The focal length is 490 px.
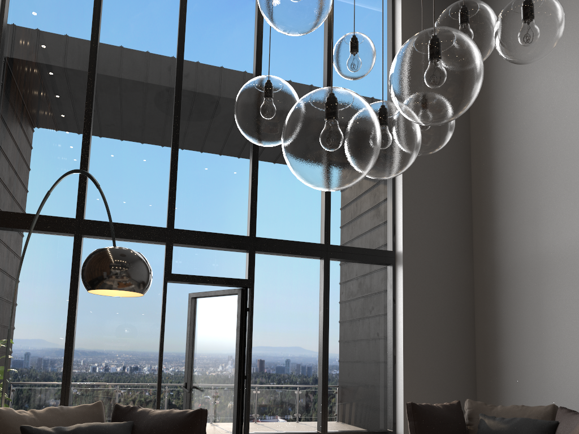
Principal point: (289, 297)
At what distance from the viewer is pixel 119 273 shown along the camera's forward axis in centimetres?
219

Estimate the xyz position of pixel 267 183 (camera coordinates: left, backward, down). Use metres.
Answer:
(0.25, -5.51, -1.27)

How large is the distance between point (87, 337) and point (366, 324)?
117 inches

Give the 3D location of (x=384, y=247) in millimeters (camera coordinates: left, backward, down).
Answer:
(-1131, -5875, -591)

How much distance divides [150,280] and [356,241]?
3.77 m

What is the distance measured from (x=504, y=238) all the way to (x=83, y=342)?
14.8 ft

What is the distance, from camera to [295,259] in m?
5.51

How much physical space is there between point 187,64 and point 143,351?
123 inches

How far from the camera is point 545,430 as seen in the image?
3.90 meters

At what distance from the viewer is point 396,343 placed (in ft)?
18.5

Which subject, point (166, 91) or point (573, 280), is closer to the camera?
point (573, 280)

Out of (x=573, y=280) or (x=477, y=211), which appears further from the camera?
(x=477, y=211)

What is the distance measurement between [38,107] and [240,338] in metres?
3.04

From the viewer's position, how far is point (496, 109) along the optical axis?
18.7 feet

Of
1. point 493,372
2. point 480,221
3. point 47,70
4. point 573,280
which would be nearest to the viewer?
point 573,280

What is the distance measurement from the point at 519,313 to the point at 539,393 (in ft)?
2.73

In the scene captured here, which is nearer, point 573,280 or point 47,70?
point 573,280

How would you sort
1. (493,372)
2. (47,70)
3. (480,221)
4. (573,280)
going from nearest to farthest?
(573,280)
(47,70)
(493,372)
(480,221)

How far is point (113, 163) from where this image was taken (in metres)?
5.03

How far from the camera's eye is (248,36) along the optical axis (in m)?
5.66

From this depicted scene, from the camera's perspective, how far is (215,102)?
5440 mm

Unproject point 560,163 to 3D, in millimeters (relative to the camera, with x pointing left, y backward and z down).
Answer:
(-2612, -4769, -1297)

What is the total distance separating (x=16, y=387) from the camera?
4.53m
